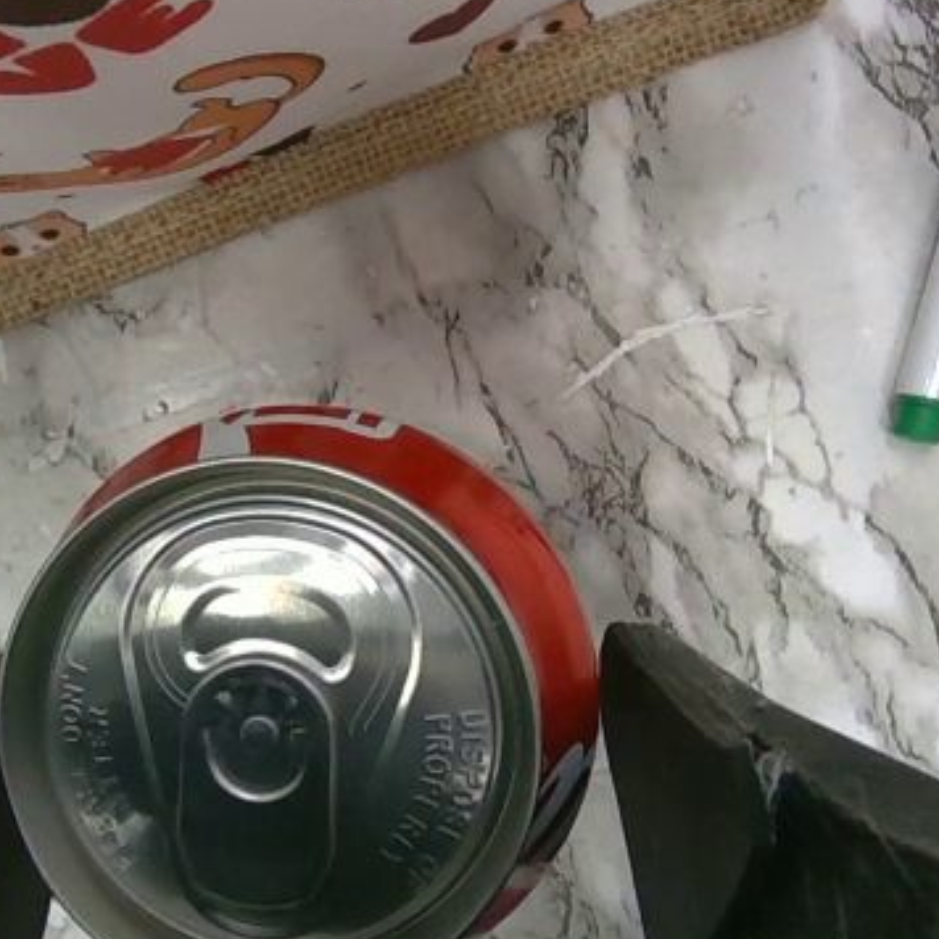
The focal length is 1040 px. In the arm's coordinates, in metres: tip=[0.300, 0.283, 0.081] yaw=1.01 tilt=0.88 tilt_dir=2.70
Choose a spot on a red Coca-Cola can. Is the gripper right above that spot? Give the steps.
Red Coca-Cola can: pixel (296, 726)
Spot straight below the gripper: (345, 641)
Error right in the image: about 0.003 m
Error up in the image: about -0.001 m
Image right, in the arm's axes = (cos(yaw), sin(yaw)) = (cos(1.01), sin(1.01)) = (0.532, 0.847)
Image up, in the arm's axes = (-sin(yaw), cos(yaw)) = (-0.847, 0.532)
Move = error right * image right + error up * image up = 0.003 * (0.532, 0.847) + (-0.001) * (-0.847, 0.532) = (0.002, 0.002) m
Target = tip + move = (0.300, 0.283) + (0.002, 0.002) = (0.302, 0.285) m
Length of the move = sqrt(0.002^2 + 0.002^2) = 0.003 m
Lined up (within 0.02 m)? 0.003 < 0.02, so yes
